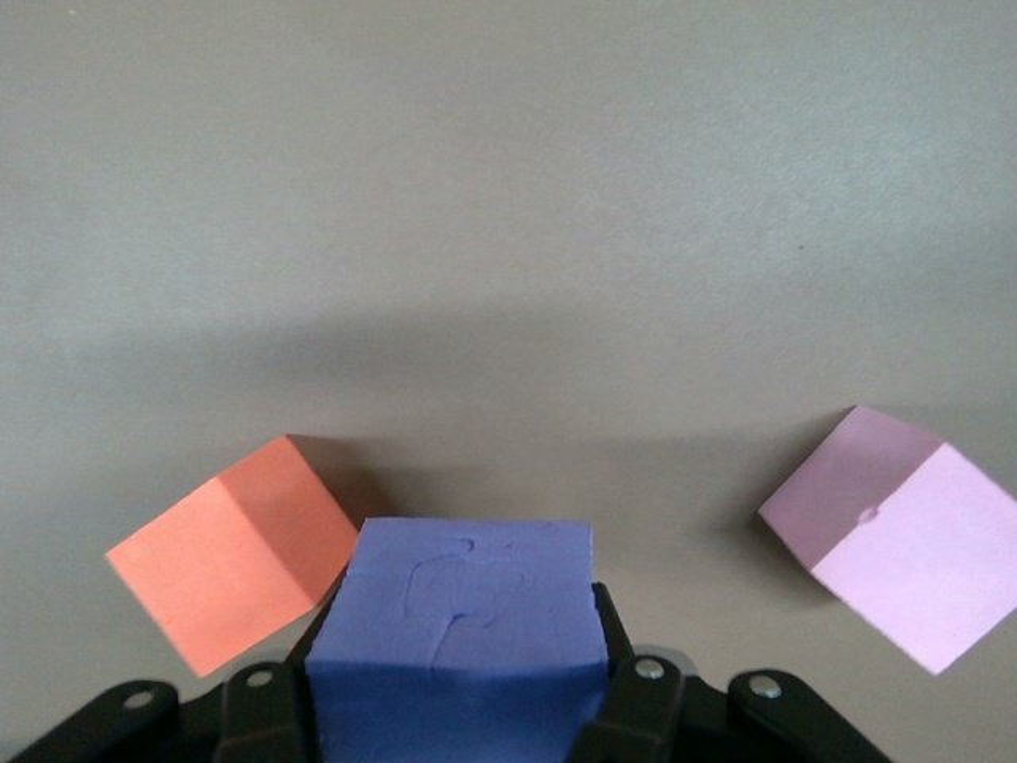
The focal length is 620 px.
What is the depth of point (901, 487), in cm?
19.9
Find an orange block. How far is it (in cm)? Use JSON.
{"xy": [251, 549], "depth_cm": 22.8}
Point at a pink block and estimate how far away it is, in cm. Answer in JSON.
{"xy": [887, 515], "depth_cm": 20.1}
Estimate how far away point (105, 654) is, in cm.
31.0
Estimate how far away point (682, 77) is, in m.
0.24
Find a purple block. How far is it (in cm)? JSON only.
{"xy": [461, 650], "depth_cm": 11.5}
